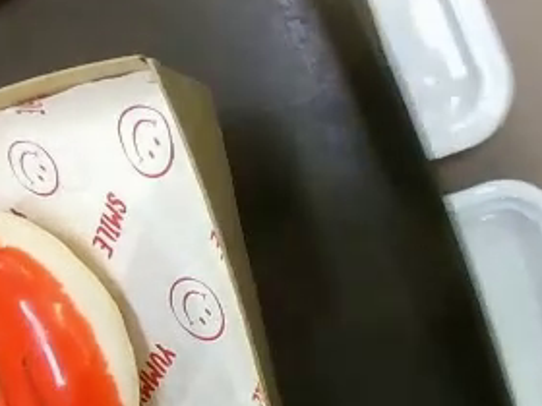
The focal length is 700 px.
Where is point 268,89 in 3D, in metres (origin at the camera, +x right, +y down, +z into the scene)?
(-0.001, -0.040, 0.243)

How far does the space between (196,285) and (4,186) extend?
62 millimetres

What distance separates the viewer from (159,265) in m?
0.17

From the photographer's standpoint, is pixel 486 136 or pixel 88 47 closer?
pixel 88 47

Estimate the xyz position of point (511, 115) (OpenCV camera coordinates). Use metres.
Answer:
(0.162, -0.062, 0.453)

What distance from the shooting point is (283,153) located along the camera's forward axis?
245mm

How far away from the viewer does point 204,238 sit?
0.16 metres

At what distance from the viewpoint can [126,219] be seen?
6.58 inches

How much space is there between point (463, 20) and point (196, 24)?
0.24m

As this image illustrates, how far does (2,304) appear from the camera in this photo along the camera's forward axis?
155 millimetres

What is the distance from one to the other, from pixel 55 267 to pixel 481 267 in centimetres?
36.4

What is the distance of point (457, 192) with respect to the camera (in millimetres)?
445

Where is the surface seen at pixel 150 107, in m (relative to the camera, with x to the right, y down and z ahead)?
(-0.027, -0.022, 0.158)

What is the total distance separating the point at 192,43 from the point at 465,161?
269mm

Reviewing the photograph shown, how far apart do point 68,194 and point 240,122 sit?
0.09 meters

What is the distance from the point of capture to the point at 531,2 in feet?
1.44

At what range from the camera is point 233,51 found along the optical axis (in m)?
0.24

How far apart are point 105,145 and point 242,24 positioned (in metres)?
0.10

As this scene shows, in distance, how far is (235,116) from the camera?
248 millimetres
